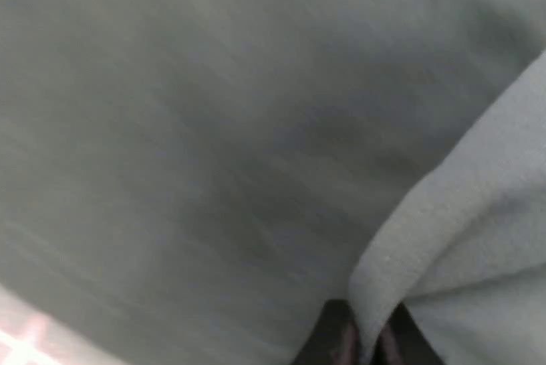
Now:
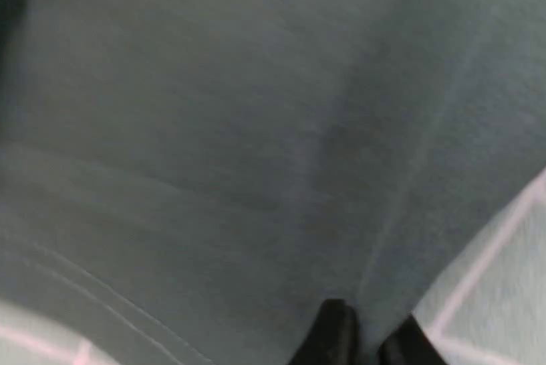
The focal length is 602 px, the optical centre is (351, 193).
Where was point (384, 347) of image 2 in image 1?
on the gripper
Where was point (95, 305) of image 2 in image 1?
out of view
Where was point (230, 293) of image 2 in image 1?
out of view
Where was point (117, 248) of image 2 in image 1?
out of view
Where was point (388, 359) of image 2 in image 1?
on the gripper
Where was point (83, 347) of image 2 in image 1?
out of view
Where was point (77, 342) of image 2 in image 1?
out of view
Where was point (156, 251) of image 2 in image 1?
out of view
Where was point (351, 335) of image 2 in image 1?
on the gripper
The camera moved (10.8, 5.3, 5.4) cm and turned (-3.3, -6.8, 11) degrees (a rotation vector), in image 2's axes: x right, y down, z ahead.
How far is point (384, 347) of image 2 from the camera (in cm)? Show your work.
In image 1: it moves with the camera, so can't triangulate
Depth ≈ 9.6 cm
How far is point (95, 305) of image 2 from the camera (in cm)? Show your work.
In image 1: out of view, so can't triangulate
Depth ≈ 14.9 cm
